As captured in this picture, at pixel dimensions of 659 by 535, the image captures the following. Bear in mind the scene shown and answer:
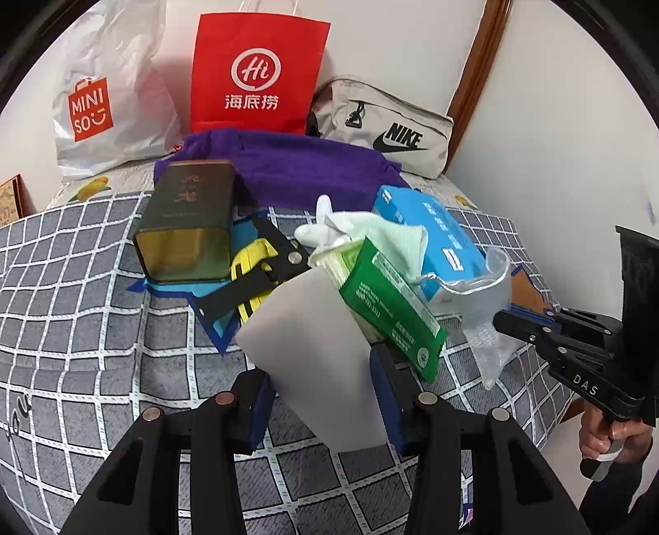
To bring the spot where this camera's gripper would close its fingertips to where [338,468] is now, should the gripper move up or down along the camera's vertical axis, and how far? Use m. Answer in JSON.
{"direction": "down", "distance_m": 0.086}

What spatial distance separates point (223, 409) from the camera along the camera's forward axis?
69 millimetres

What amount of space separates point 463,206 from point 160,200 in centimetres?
54.3

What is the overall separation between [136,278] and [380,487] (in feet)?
0.846

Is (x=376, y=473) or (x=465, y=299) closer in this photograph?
(x=376, y=473)

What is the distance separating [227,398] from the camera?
2.96 inches

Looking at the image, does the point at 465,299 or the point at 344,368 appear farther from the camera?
the point at 465,299

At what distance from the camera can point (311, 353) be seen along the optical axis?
0.294 feet

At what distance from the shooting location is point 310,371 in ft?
0.298

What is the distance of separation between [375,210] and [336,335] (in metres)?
0.245

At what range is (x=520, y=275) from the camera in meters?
0.356

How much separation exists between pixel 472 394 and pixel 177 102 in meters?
0.628

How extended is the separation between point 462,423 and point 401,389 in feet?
0.086

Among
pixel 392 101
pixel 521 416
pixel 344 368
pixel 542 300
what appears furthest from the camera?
pixel 392 101

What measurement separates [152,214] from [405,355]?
0.230m

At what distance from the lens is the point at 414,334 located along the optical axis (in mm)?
194

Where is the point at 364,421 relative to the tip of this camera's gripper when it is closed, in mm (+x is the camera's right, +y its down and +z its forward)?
(18, 28, -27)

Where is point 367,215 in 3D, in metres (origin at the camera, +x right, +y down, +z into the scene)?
(0.038, -0.063, 0.218)

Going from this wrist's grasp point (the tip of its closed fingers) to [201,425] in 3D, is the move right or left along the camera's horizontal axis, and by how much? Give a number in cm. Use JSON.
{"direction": "left", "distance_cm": 3.6}

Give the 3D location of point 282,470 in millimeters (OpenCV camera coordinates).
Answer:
(-27, 116, 126)

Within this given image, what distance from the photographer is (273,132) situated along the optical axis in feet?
1.302

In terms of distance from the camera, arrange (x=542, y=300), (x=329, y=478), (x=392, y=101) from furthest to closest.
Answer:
(x=392, y=101)
(x=542, y=300)
(x=329, y=478)

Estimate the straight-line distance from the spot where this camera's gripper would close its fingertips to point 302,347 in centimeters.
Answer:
4.5

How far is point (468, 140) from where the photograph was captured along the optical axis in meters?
0.607

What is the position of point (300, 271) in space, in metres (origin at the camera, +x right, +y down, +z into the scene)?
(-0.018, -0.011, 0.188)

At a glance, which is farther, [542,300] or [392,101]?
[392,101]

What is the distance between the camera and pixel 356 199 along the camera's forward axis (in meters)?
0.304
